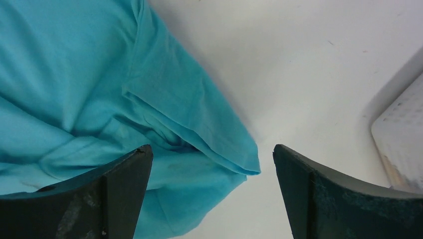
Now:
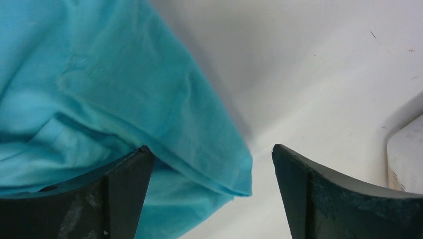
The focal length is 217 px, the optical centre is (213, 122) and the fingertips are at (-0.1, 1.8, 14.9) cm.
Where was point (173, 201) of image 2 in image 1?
[198, 180]
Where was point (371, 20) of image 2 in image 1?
[326, 33]
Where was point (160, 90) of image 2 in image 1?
[184, 92]
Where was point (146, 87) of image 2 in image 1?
[175, 90]
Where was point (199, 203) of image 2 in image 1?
[219, 181]
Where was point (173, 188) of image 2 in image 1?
[199, 167]
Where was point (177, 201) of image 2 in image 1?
[201, 180]
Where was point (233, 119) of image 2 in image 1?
[236, 113]
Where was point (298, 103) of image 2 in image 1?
[285, 99]
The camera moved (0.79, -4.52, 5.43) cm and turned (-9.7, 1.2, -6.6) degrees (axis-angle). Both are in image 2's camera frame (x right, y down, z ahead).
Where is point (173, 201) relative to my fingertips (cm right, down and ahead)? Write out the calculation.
Match in image 1: (198, 180)
Lens distortion: small
Corrected for the turn = (198, 180) rotated by (9.7, -1.2, 6.6) degrees = (190, 140)
Parallax in y = 140 - 201 = -61 px
Pixels from centre = 140 - 122 = 18 px
Depth = (focal length * move down - pixels from centre * move ahead) / parallax = (217 * (-4.52) - 18 * 5.43) / (-61) = (-980.84 - 97.74) / (-61) = -1078.58 / (-61) = 17.7 cm
Right of the camera = (x - centre x) * depth / focal length = (173 - 213) * 17.7 / 217 = -3.3 cm
Down from the camera = (y - centre y) * depth / focal length = (201 - 122) * 17.7 / 217 = 6.4 cm
Offset = (right, down, depth) - fingertips = (-3.3, 6.4, 17.7) - (-0.1, 1.8, 14.9) = (-3.2, 4.6, 2.8) cm
Between the fingers? no
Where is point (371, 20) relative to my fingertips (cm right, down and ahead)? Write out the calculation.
Match in image 1: (326, 33)
Lens distortion: small
Corrected for the turn = (326, 33) rotated by (9.7, -1.2, 6.6) degrees = (342, 3)
Parallax in x = 342 - 371 = -29 px
Pixels from centre = 342 - 213 = 129 px
Depth = (focal length * move right - pixels from centre * move ahead) / parallax = (217 * 0.79 - 129 * 5.43) / (-29) = (171.43 - 700.47) / (-29) = -529.04 / (-29) = 18.2 cm
Right of the camera: about 13.5 cm
Down from the camera: about -8.7 cm
Offset = (right, down, depth) - fingertips = (13.5, -8.7, 18.2) - (-0.1, 1.8, 14.9) = (13.6, -10.5, 3.3) cm
Between the fingers? no
